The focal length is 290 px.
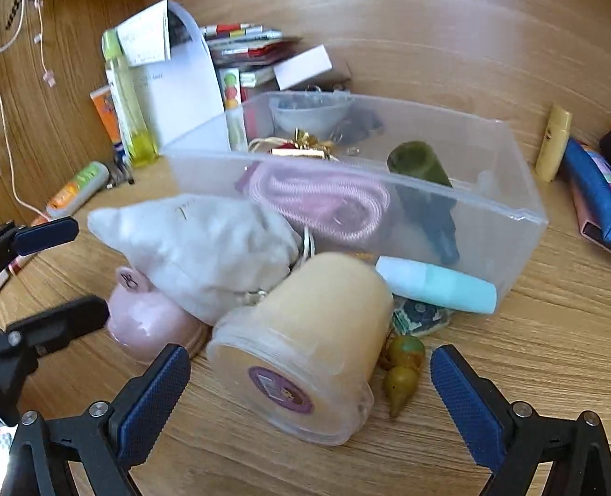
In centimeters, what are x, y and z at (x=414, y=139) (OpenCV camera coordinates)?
(10.6, -10.9, 25.7)

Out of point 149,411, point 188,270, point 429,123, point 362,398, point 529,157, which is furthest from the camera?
point 529,157

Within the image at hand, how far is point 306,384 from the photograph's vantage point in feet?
0.269

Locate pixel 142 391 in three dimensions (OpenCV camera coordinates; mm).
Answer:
(-49, 42, 68)

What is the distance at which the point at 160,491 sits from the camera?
0.091 m

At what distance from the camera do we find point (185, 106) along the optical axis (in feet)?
1.053

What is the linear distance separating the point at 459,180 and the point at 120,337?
0.312 meters

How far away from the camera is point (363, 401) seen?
93 mm

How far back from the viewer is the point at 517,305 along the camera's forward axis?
15.5 centimetres

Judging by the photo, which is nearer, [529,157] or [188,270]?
[188,270]

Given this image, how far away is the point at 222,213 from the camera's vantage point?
0.463 feet

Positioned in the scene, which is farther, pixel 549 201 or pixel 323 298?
pixel 549 201

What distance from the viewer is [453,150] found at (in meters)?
0.244

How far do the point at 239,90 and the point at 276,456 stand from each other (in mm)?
347

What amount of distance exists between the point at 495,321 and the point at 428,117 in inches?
7.44

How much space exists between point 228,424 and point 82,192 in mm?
365

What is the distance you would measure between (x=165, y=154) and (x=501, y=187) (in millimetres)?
261

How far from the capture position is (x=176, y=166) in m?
0.203

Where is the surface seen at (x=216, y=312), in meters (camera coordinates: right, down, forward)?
(-0.044, 0.031, 0.135)

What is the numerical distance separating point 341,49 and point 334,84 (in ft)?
0.191

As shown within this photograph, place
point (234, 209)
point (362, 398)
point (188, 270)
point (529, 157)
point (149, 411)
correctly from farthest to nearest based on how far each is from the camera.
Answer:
1. point (529, 157)
2. point (234, 209)
3. point (188, 270)
4. point (362, 398)
5. point (149, 411)

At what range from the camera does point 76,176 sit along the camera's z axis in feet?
1.040

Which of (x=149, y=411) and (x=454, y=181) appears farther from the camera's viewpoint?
(x=454, y=181)
